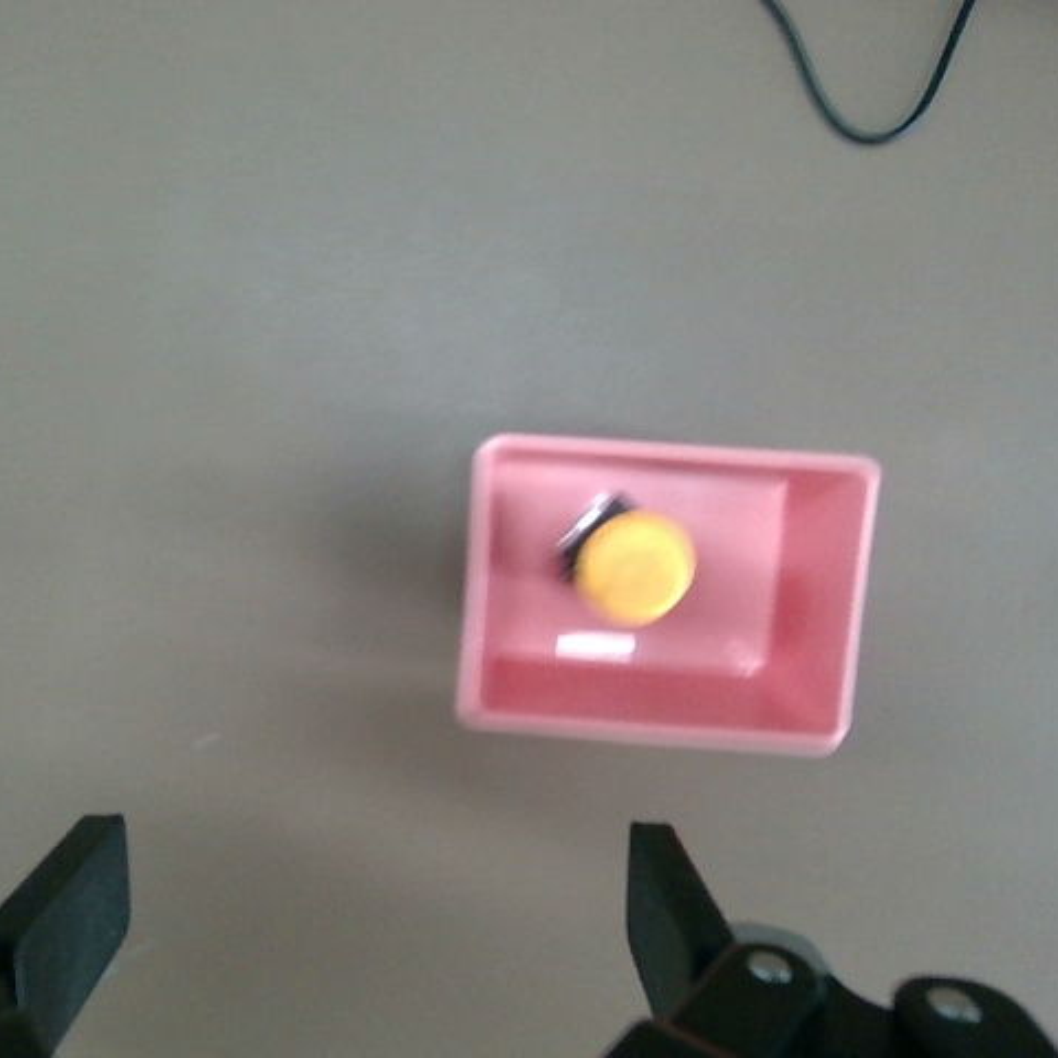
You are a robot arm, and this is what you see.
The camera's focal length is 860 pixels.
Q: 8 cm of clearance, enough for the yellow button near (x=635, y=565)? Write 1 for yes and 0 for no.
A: 1
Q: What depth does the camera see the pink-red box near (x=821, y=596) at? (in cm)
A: 34.4 cm
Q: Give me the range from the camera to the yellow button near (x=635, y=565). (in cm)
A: 30.0 cm
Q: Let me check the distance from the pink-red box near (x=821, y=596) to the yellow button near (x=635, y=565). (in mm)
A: 97 mm
